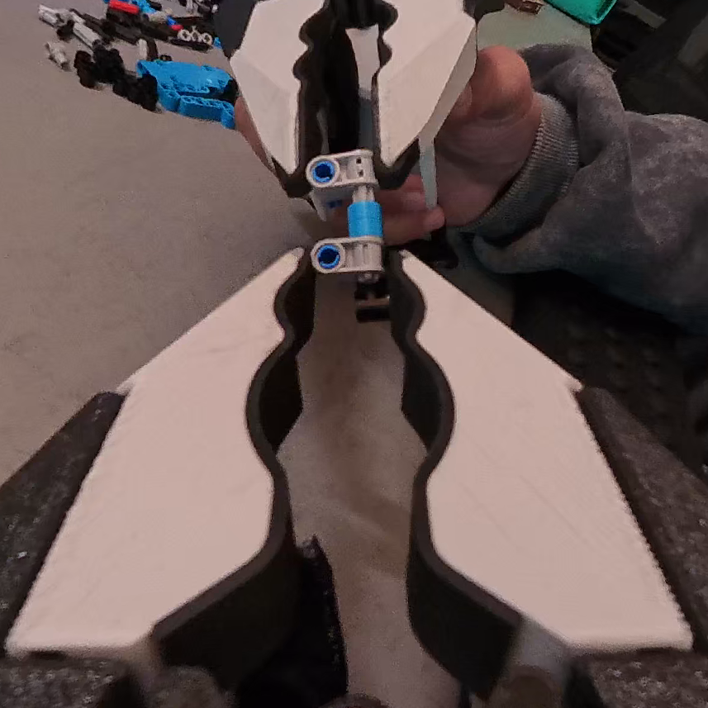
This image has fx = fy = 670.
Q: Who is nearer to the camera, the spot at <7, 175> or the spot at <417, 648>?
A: the spot at <417, 648>
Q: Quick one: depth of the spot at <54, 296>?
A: around 233 millimetres
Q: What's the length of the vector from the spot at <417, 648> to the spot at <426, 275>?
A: around 129 millimetres
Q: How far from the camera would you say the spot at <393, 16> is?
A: around 186 millimetres
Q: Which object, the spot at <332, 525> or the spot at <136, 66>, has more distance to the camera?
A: the spot at <136, 66>
